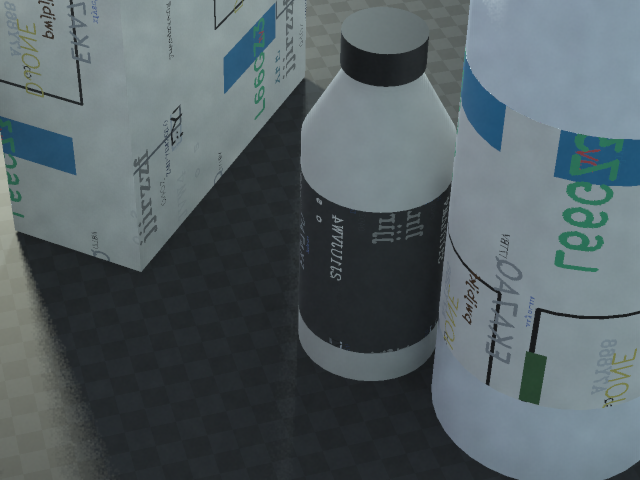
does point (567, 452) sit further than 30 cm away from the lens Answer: Yes.
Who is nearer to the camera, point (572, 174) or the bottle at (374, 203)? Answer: point (572, 174)
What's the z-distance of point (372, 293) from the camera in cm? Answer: 53.1
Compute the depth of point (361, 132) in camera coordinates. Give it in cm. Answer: 49.5
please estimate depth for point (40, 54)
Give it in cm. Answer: 55.4
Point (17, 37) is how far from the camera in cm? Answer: 55.4
